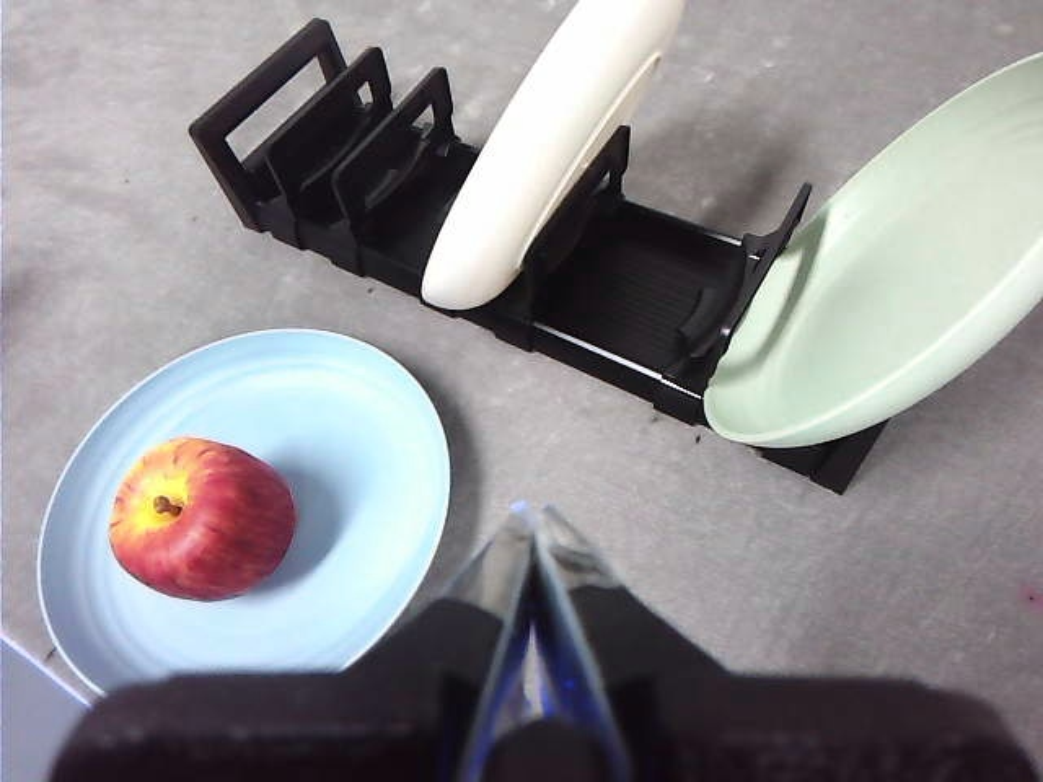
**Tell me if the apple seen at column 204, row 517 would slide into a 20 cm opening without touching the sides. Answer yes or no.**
Yes.

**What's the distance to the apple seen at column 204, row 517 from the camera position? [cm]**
30.5 cm.

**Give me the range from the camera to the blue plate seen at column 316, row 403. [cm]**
40.2 cm.

